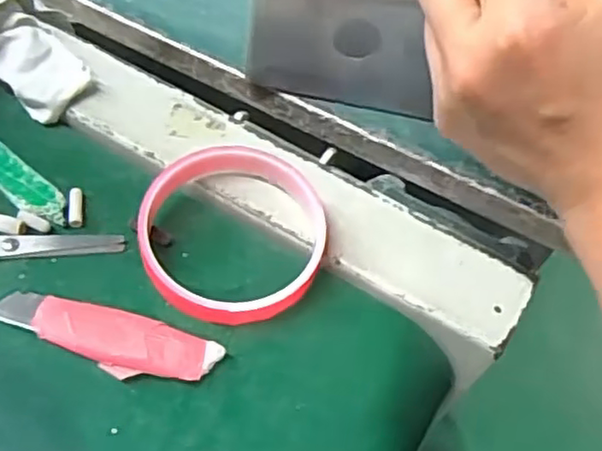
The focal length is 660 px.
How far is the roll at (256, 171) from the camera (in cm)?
30.5
